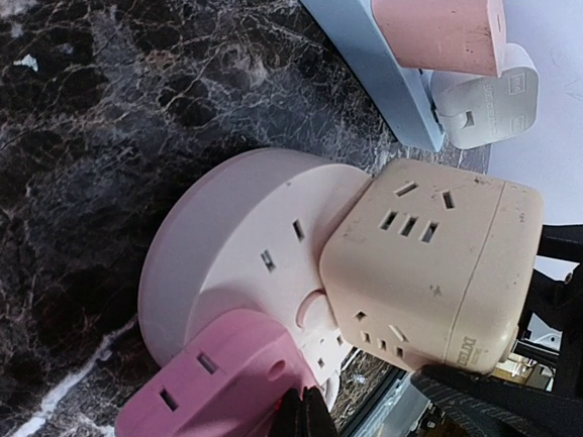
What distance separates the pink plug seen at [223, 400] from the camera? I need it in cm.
7 centimetres
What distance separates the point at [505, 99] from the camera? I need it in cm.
14 centimetres
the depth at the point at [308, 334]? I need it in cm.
11 centimetres
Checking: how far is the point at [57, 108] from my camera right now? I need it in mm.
66 millimetres
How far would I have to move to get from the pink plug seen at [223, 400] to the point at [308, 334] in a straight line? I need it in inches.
2 inches
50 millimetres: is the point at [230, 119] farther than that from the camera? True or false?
True
